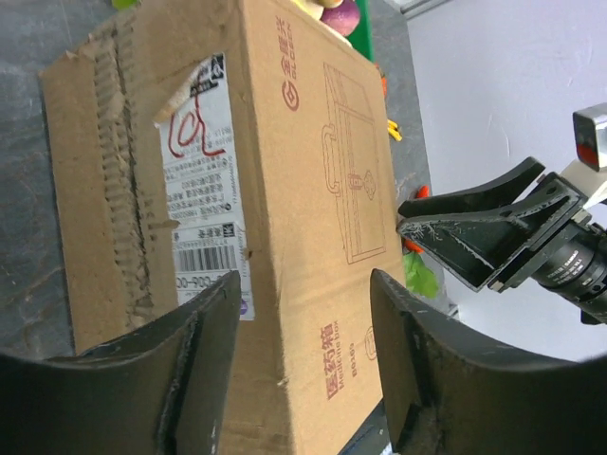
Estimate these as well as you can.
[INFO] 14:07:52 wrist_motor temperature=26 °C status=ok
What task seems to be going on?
Two robot grippers seem to be handling a cardboard box.
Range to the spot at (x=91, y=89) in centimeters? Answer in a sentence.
From the viewpoint of this photo, the spot at (x=91, y=89) is 23.3 centimetres away.
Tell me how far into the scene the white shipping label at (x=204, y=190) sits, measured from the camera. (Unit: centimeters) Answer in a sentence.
The camera depth at the white shipping label at (x=204, y=190) is 18.4 centimetres.
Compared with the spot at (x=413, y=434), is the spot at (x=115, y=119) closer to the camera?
Nope
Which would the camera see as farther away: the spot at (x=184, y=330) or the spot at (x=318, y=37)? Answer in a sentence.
Checking the spot at (x=184, y=330) against the spot at (x=318, y=37), the farther from the camera turns out to be the spot at (x=318, y=37).
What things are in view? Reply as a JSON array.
["cardboard box", "white shipping label", "black gripper fingers", "second black gripper", "colorful objects behind the box", "gray surface", "white surface"]
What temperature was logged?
The logged wrist motor temperature was 26 °C.
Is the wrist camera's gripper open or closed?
It is open.
